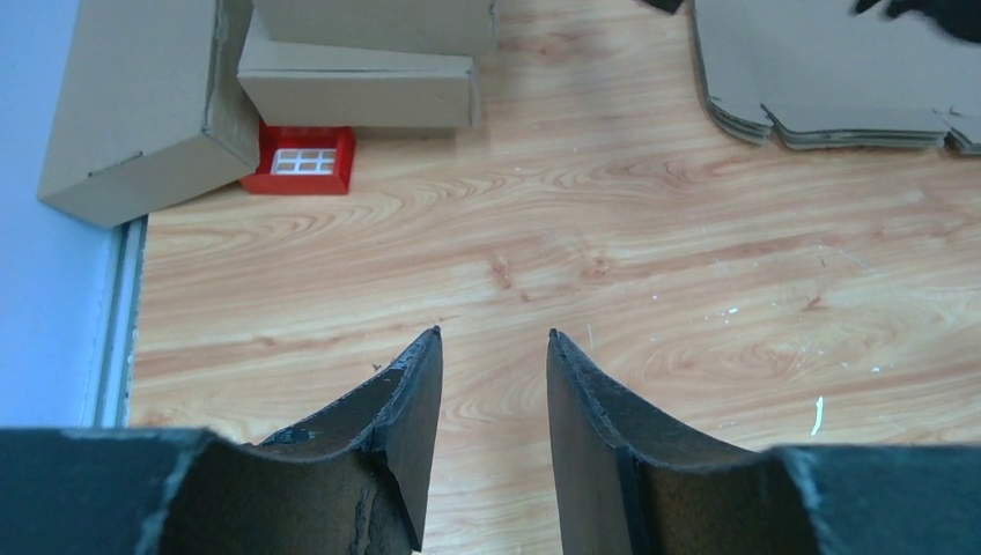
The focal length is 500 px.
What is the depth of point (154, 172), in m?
0.426
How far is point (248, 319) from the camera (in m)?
0.437
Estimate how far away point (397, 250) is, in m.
0.465
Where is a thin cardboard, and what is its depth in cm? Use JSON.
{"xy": [315, 86], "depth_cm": 39.5}
